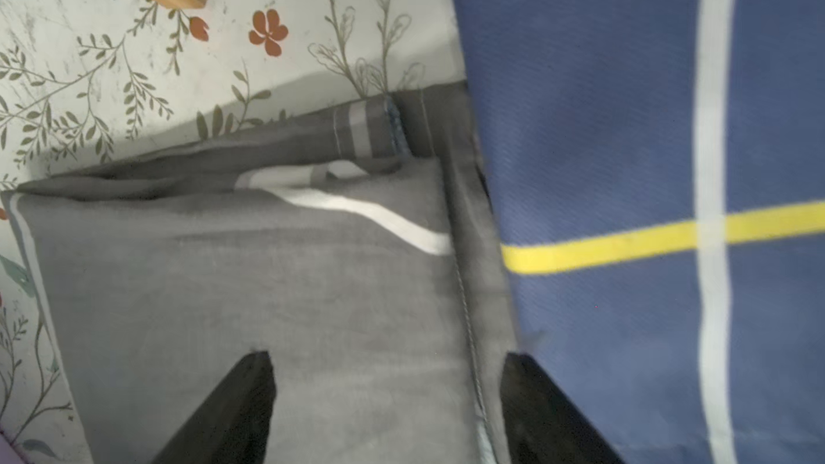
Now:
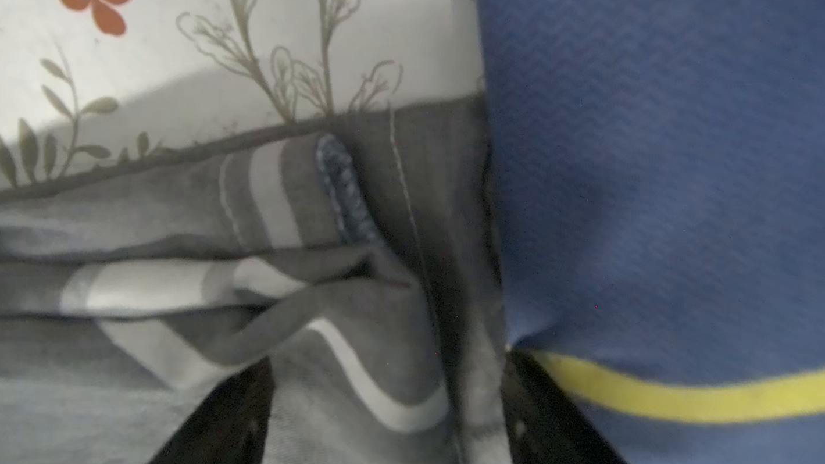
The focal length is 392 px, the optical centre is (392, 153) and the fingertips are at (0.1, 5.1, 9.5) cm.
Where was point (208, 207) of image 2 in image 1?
[326, 131]
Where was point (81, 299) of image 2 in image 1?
[246, 182]
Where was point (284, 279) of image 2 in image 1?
[357, 169]
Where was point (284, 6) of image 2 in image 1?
[363, 37]
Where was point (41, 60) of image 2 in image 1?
[233, 71]
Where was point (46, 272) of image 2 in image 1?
[227, 173]
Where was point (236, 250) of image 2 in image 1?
[334, 156]
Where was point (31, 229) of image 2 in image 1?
[227, 149]
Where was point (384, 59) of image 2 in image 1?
[414, 62]
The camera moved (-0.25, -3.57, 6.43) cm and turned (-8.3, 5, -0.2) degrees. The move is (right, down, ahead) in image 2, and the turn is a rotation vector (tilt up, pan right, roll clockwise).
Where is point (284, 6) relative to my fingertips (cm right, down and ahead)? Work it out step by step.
In image 1: (363, 37)
Lens distortion: small
With the camera's turn undone = (363, 37) rotated by (8.3, -5, 0.2) degrees = (326, -30)
Disparity in x = 326 - 284 = 42 px
Pixels from centre = 326 - 392 = -66 px
Depth = (focal length × move right - pixels from centre × move ahead) / disparity = (392 × (-0.25) - (-66) × 6.43) / 42 = (-98 - (-424.38)) / 42 = 326.38 / 42 = 7.8 cm
Right of the camera ≈ -2.2 cm
Down from the camera ≈ -2.7 cm
From the fingertips = (right, down, depth) - fingertips = (-2.2, -2.7, 7.8) - (0.1, 5.1, 9.5) = (-2.3, -7.8, -1.7) cm
Between the fingers? no
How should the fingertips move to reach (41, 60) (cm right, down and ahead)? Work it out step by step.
In image 1: (233, 71)
Lens distortion: small
With the camera's turn undone = (233, 71) rotated by (8.3, -5, 0.2) degrees = (184, 4)
Disparity in x = 184 - 41 = 143 px
Pixels from centre = 184 - 392 = -208 px
Depth = (focal length × move right - pixels from centre × move ahead) / disparity = (392 × (-0.25) - (-208) × 6.43) / 143 = (-98 - (-1337.44)) / 143 = 1239.44 / 143 = 8.7 cm
Right of the camera ≈ -7.8 cm
Down from the camera ≈ -1.9 cm
From the fingertips = (right, down, depth) - fingertips = (-7.8, -1.9, 8.7) - (0.1, 5.1, 9.5) = (-7.9, -7.0, -0.8) cm
Between the fingers? no
